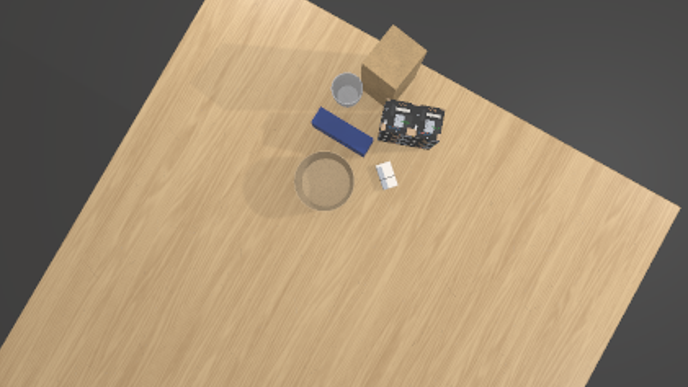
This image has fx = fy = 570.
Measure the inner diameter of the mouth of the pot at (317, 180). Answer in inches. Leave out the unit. 4.4
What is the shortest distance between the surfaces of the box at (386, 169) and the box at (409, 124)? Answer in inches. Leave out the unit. 1.4
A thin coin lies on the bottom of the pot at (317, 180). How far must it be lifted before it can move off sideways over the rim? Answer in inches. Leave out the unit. 2.3
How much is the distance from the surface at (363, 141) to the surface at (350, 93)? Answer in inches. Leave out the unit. 4.8
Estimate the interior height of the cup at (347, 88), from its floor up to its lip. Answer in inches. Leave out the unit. 2.9
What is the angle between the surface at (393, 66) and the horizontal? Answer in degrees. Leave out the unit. 0
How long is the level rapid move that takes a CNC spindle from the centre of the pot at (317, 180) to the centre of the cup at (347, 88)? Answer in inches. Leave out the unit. 7.0
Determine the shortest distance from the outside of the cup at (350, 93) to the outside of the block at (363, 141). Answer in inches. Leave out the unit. 0.9
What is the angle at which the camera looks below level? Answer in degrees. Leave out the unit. 88
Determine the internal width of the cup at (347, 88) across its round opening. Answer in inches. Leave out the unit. 2.2
